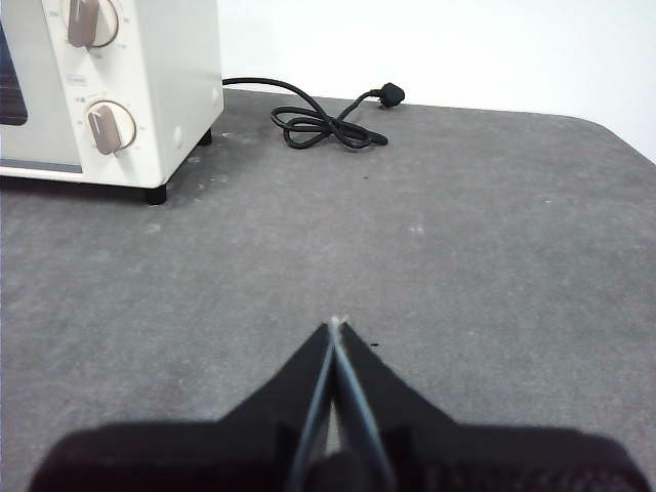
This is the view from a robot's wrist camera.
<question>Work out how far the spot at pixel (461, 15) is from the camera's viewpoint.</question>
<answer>Depth: 659 mm.</answer>
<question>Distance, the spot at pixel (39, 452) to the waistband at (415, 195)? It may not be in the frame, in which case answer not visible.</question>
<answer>not visible</answer>
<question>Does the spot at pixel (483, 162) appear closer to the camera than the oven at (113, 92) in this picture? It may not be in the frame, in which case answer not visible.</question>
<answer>no</answer>
